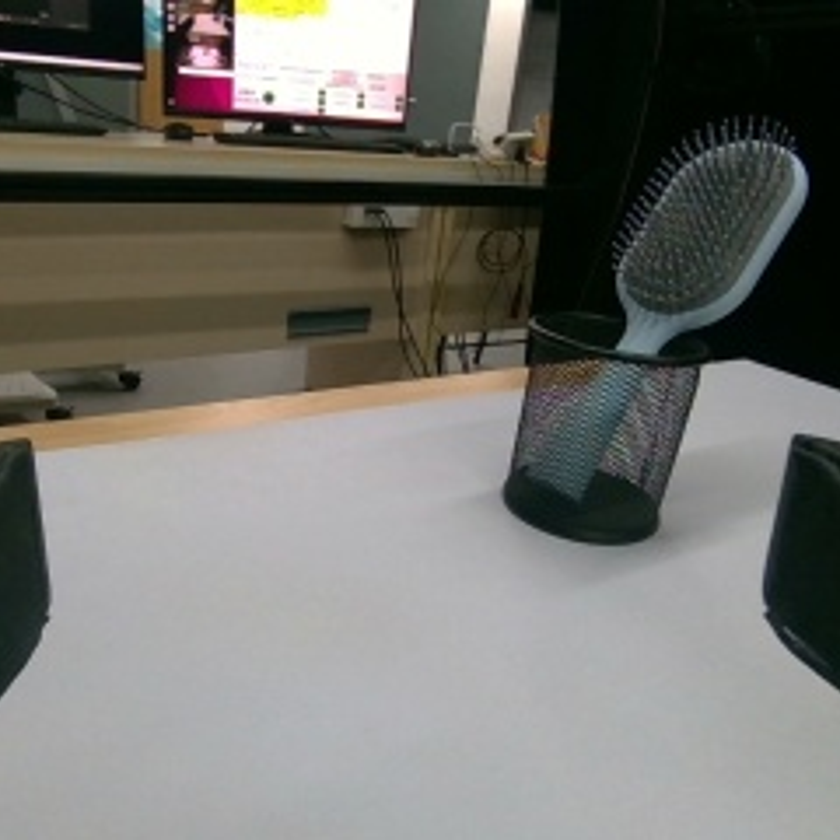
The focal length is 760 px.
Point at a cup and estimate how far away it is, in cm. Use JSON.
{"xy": [607, 397], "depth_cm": 36.0}
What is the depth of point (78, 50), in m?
1.611
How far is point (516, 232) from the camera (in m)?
1.806
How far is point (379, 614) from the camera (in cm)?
31.7
